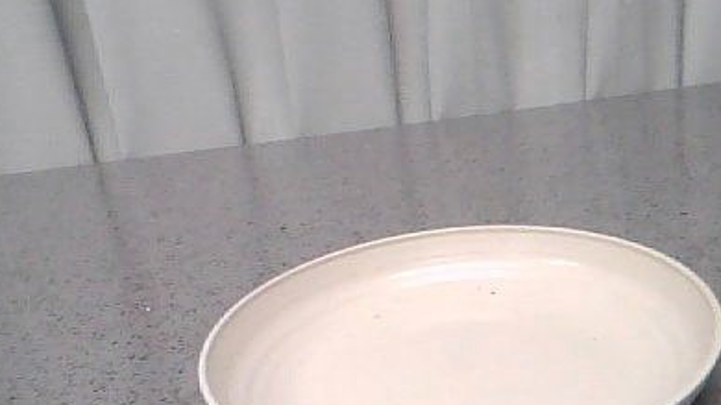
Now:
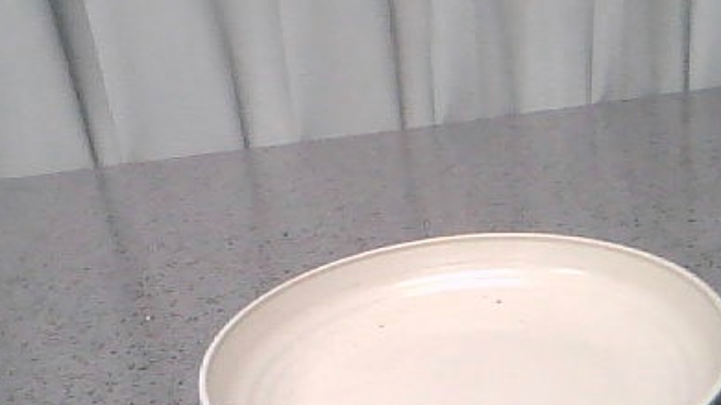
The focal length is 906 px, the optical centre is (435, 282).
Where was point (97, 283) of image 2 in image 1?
[97, 276]
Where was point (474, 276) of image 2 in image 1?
[468, 268]
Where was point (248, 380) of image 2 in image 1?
[247, 368]
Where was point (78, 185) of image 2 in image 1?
[78, 181]
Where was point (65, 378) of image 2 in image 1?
[67, 367]
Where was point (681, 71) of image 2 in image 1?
[675, 68]
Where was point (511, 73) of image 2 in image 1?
[506, 69]
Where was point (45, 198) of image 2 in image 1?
[45, 194]
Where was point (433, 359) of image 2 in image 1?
[428, 348]
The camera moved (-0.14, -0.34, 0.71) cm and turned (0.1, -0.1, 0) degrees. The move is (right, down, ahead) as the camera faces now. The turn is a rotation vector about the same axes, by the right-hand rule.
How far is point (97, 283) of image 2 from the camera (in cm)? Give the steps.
Same point in image 1: (97, 276)
Lens distortion: small
With the camera's turn undone = (97, 276) rotated by (-0.1, 0.1, 0) degrees = (99, 278)
Parallax in y = 278 - 283 = -5 px, too small to triangulate
Depth: about 48.1 cm
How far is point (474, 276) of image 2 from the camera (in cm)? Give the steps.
Same point in image 1: (468, 268)
Lens distortion: small
With the camera's turn undone = (468, 268) rotated by (-0.1, 0.1, 0) degrees = (470, 270)
Parallax in y = 270 - 276 = -6 px, too small to triangulate
Depth: about 42.2 cm
